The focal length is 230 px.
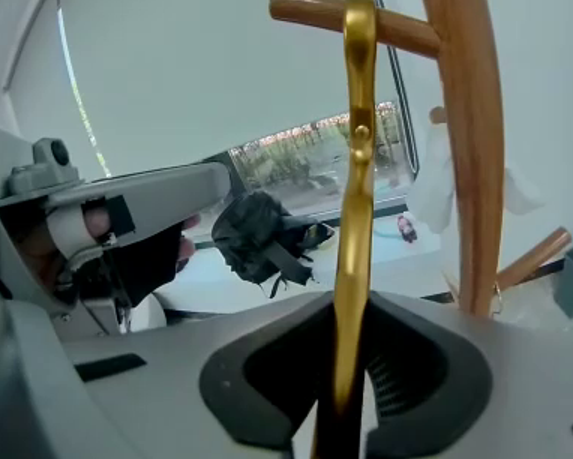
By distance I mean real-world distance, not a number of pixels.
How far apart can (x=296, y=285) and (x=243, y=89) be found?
850 mm

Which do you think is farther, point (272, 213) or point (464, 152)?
point (272, 213)

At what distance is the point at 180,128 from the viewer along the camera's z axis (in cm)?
101.3

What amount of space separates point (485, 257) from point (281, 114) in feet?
2.863

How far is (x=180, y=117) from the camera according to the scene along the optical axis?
0.980 metres

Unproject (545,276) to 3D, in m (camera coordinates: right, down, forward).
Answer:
(1.181, 0.309, 0.647)

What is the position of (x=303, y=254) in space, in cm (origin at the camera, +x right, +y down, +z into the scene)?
(7.6, 11.4, 105.4)

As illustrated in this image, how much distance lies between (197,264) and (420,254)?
1.252 m

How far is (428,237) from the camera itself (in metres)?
0.789

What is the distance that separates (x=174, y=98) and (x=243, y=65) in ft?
1.278

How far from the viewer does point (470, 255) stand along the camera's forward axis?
0.441ft

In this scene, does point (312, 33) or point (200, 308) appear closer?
point (312, 33)

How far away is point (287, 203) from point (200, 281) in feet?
2.151

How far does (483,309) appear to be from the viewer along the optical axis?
156 millimetres

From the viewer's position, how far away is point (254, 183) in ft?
4.269

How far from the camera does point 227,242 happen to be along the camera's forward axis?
3.127 feet

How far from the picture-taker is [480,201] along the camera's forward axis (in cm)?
10.4

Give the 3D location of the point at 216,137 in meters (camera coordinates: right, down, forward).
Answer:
(-0.329, -0.400, 0.984)

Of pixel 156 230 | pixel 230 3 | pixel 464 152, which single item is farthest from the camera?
pixel 230 3

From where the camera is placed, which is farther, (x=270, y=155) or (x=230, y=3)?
(x=270, y=155)

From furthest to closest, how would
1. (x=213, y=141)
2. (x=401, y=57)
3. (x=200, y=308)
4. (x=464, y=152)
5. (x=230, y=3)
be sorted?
1. (x=200, y=308)
2. (x=213, y=141)
3. (x=230, y=3)
4. (x=401, y=57)
5. (x=464, y=152)

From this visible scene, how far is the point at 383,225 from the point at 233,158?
82.8 cm

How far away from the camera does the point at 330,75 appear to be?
2.252 feet
